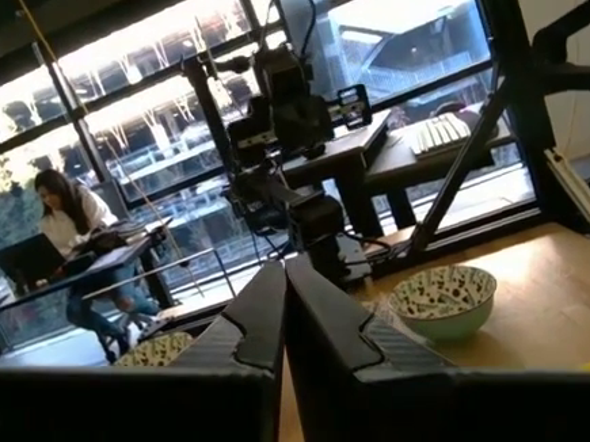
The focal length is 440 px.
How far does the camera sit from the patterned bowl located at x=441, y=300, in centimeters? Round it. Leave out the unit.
56
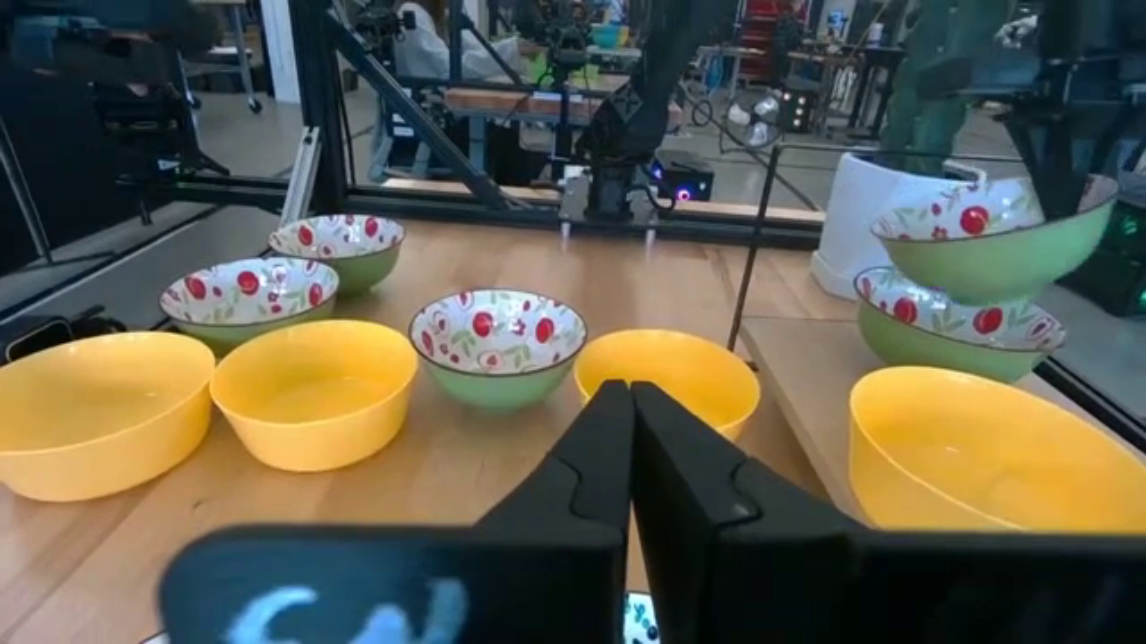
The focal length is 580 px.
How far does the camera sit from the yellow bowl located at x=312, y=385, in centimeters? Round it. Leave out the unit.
41
